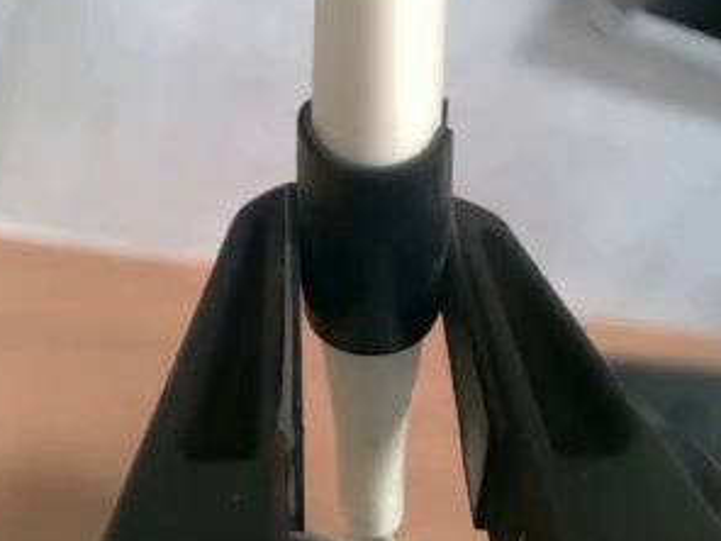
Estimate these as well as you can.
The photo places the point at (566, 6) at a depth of 73.6 cm.
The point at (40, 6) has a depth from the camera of 60.2 cm.
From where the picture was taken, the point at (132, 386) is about 66.3 cm away.
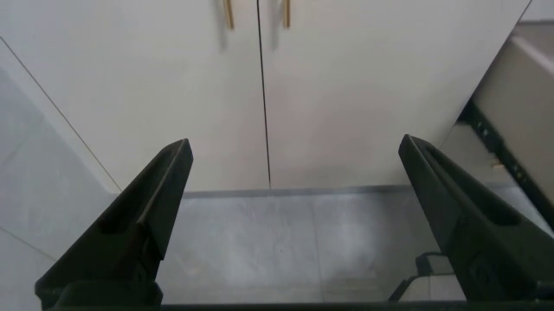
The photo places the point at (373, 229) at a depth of 82.1 cm.
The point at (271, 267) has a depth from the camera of 75.4 cm.
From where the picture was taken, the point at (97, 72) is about 47.8 cm away.
